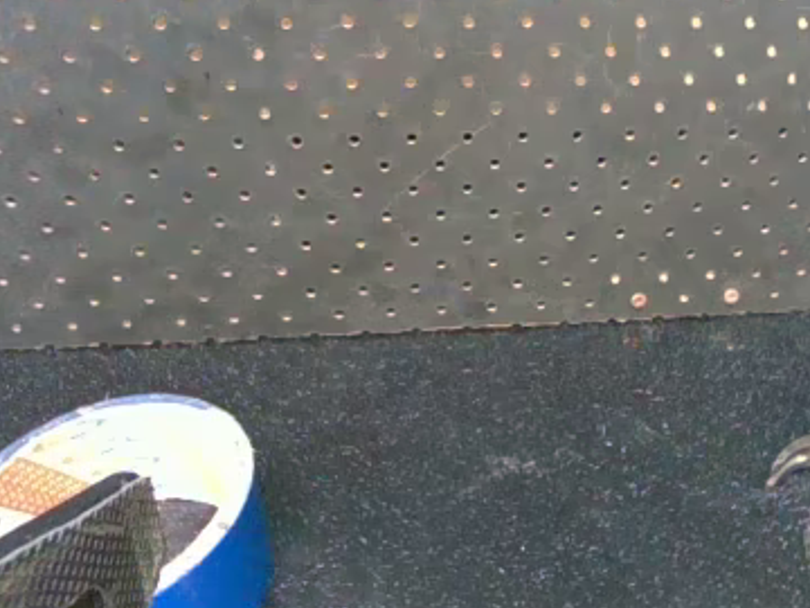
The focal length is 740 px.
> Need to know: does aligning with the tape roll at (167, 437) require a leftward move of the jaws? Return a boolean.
true
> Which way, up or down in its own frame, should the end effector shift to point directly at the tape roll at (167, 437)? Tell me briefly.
Go down.
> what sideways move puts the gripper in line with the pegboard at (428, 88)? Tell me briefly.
31 mm to the left.
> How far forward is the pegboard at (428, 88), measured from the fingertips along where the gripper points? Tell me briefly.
The pegboard at (428, 88) is 252 mm ahead.
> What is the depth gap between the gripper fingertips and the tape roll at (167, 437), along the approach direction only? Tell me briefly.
About 130 mm.
